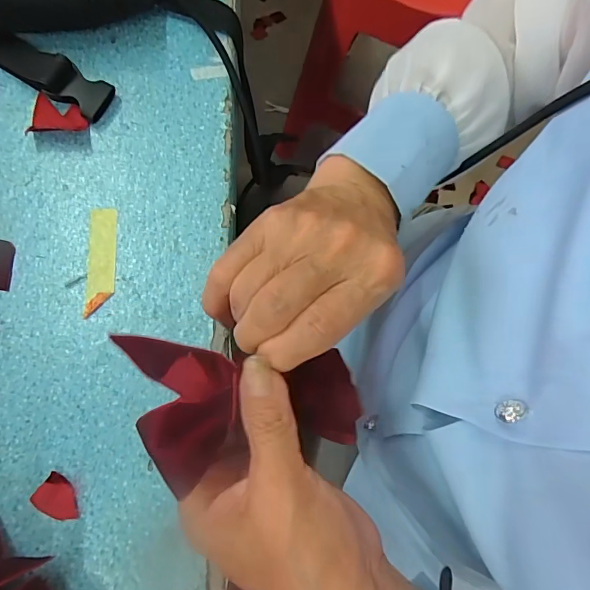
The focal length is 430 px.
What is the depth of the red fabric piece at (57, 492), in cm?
24.7
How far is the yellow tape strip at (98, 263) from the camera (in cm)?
27.9
